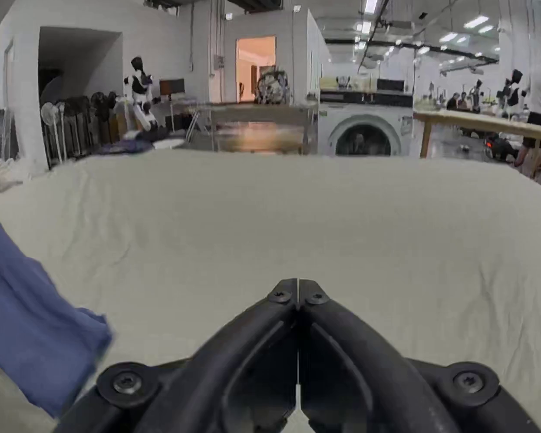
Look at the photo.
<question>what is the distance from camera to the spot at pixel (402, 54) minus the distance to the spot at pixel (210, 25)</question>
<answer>1.142 meters.</answer>
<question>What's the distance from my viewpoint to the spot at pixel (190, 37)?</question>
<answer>4.984 meters.</answer>
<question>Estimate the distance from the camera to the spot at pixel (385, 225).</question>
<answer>0.463 meters.</answer>
